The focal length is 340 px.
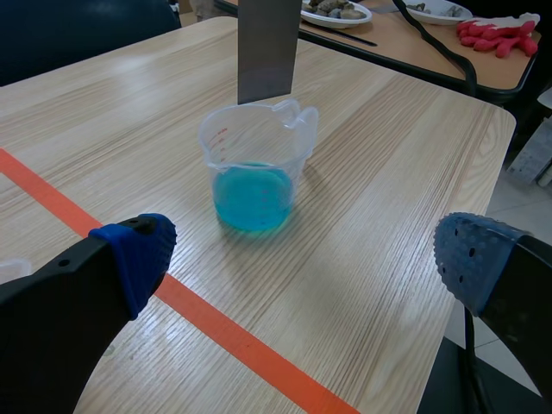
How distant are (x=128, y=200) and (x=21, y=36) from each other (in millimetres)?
369

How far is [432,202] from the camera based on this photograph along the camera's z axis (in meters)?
0.360

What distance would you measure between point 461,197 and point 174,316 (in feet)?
1.039

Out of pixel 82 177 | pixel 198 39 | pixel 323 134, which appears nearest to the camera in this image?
pixel 82 177

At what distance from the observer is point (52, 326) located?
68 mm

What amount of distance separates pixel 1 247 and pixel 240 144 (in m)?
0.222

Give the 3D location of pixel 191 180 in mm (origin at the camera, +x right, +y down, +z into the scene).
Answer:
(-90, -35, 354)

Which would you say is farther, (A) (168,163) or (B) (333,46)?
(B) (333,46)

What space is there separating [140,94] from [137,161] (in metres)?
0.149

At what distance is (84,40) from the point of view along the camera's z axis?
54.7 cm

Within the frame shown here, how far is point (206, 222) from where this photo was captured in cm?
31.6

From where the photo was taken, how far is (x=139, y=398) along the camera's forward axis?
0.702ft

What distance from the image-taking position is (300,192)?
354mm

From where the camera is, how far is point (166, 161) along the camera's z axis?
1.219 ft

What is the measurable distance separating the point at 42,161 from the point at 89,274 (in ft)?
1.164

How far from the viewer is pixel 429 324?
0.863 feet

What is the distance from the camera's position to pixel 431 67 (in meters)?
0.599

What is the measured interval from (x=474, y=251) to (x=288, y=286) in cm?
19.6

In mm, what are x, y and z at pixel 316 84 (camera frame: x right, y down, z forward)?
(58, -201, 523)

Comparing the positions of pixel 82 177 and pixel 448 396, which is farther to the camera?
pixel 82 177

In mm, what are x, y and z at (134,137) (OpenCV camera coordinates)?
(-170, -90, 398)

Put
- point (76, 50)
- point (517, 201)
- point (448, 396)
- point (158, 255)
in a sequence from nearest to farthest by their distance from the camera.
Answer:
point (158, 255) → point (448, 396) → point (76, 50) → point (517, 201)

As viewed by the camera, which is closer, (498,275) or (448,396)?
(498,275)
